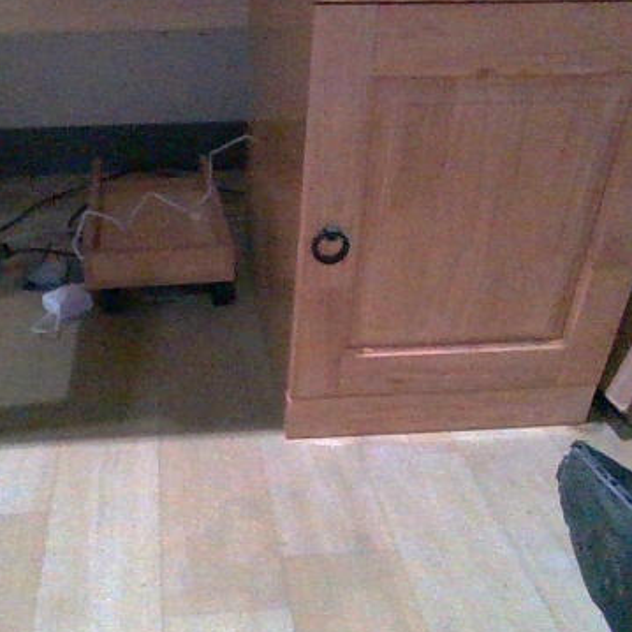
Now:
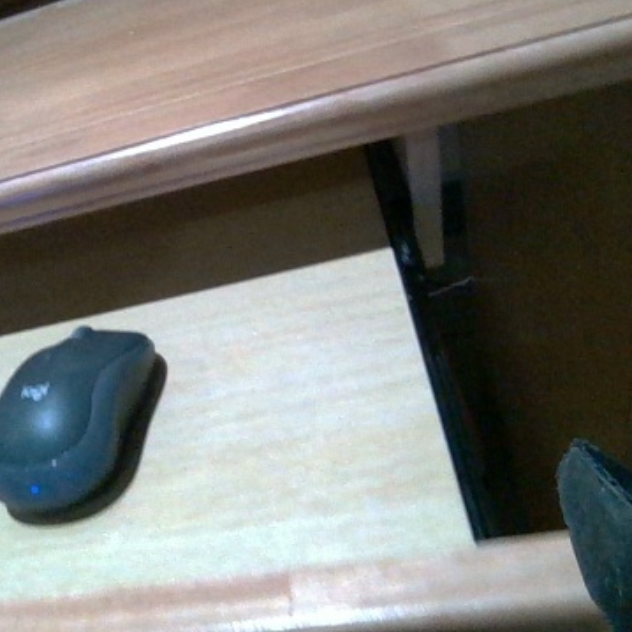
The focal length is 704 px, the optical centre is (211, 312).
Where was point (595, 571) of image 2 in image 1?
on the gripper
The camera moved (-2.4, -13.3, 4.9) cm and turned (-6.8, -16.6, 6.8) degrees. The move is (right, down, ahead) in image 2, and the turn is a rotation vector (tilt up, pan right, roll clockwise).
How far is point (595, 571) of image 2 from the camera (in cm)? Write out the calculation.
Same point in image 1: it moves with the camera, so can't triangulate
Depth by eye: about 9.3 cm
